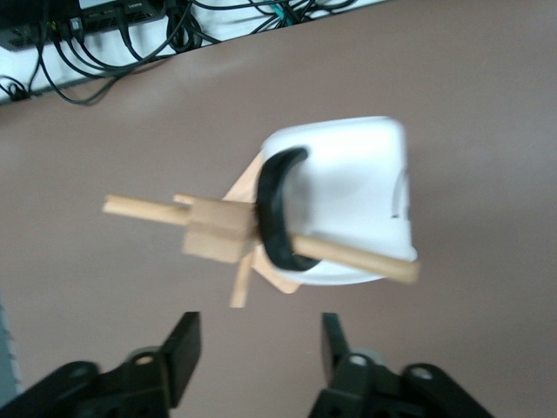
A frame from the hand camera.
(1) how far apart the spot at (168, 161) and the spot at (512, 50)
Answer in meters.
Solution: 0.50 m
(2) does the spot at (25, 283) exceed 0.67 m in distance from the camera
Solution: no
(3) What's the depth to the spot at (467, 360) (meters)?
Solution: 0.46 m
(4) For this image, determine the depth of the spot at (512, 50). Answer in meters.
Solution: 0.45 m
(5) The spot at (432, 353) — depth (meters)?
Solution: 0.47 m
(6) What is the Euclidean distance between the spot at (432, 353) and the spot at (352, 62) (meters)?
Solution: 0.42 m
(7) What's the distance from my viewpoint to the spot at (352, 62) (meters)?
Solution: 0.47 m
